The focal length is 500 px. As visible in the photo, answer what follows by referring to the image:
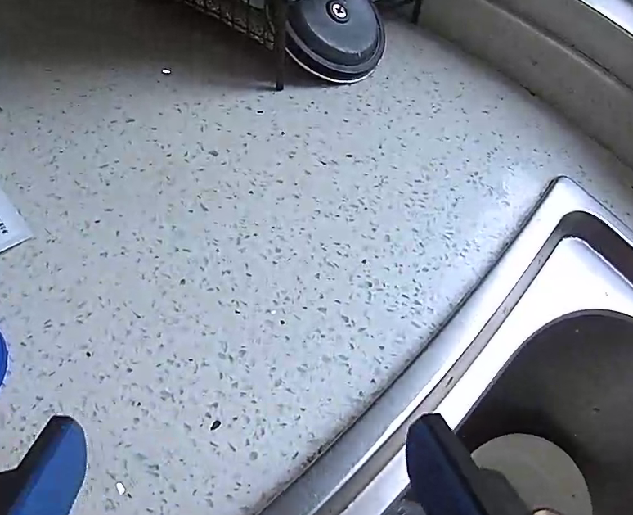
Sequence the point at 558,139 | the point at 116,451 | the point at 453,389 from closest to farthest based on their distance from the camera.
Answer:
the point at 116,451 → the point at 453,389 → the point at 558,139

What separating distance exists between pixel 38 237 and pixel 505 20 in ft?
0.988

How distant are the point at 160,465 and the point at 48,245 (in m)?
0.104

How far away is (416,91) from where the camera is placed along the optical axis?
280 millimetres

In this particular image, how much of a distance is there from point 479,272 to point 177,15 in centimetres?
25.0

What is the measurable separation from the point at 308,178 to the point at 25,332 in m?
0.139

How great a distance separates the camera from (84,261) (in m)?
0.186

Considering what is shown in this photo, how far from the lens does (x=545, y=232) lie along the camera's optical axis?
0.224 meters

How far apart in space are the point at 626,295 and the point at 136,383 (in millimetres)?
237

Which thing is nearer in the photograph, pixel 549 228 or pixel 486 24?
pixel 549 228

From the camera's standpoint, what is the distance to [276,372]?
17.2 centimetres

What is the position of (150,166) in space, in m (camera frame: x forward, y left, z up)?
(0.219, 0.076, 0.043)

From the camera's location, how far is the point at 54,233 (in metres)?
0.191

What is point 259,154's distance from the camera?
231 millimetres

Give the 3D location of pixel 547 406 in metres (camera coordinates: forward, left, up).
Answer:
(0.290, -0.152, -0.093)

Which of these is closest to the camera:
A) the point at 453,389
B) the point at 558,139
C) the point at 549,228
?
the point at 453,389

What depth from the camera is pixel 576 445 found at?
298 mm

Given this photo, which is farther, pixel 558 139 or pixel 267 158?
pixel 558 139

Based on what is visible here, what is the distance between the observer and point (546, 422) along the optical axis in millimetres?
300

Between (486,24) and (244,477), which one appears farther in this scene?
(486,24)

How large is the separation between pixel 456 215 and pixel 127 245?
0.147m

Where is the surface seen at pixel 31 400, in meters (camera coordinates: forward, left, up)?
(0.150, 0.099, -0.050)

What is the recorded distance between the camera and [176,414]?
0.157m
